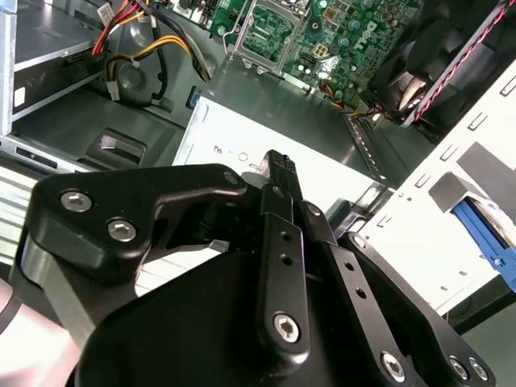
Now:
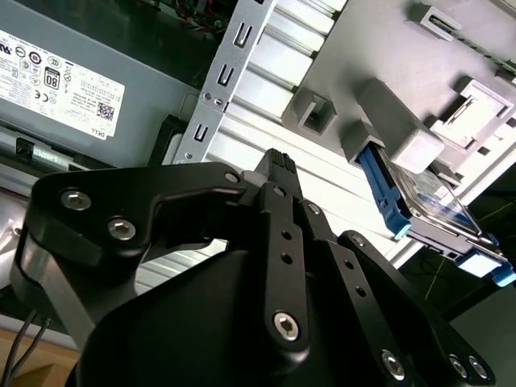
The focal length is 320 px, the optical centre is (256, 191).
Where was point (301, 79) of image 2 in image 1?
hidden
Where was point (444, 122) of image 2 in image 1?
out of view
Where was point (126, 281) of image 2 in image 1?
on the gripper
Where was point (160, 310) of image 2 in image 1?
on the gripper
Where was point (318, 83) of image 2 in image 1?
hidden
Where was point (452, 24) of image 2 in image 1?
out of view
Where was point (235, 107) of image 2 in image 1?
hidden
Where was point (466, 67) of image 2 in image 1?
out of view
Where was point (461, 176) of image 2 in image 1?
out of view
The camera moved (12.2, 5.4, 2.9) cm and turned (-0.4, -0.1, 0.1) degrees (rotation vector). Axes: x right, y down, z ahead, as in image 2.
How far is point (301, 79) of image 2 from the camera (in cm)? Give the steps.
Match in image 1: hidden, so can't triangulate
Depth ≈ 33.7 cm
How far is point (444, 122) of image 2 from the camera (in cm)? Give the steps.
Match in image 1: out of view, so can't triangulate
Depth ≈ 34.0 cm
